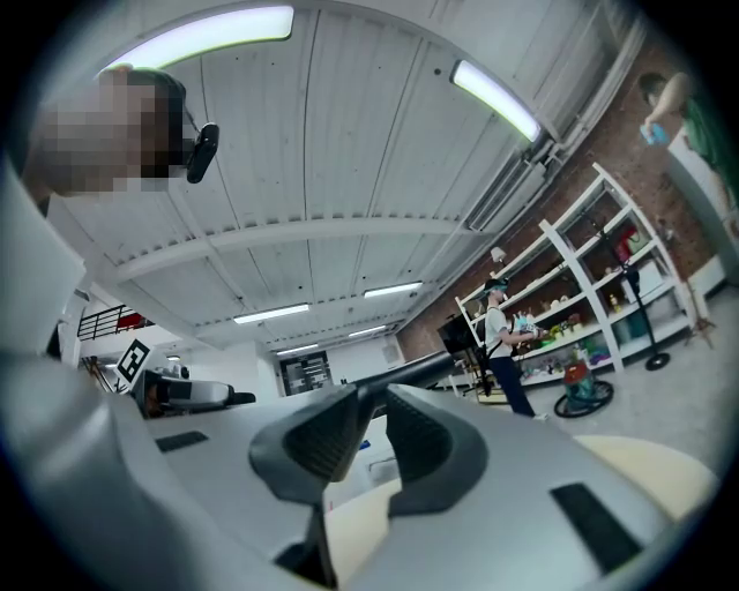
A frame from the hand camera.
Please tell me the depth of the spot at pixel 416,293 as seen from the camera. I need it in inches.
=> 151.2 in
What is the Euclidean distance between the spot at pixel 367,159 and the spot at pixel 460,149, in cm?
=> 102.9 cm
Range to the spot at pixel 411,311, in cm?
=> 531.5 cm
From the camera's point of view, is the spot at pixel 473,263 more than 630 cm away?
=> Nope
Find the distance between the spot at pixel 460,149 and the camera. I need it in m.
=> 1.394 m
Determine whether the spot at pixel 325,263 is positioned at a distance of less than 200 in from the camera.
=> Yep
